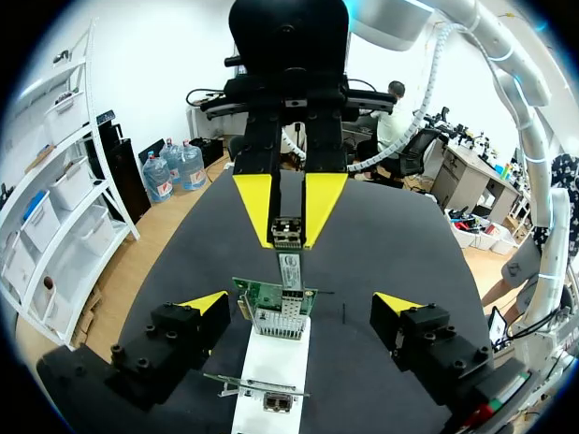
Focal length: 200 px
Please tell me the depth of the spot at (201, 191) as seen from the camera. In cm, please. 179
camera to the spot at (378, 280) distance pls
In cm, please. 31
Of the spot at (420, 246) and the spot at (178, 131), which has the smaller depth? spot at (420, 246)
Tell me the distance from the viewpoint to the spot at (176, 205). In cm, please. 161
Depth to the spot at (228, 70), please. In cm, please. 251
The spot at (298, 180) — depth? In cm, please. 54
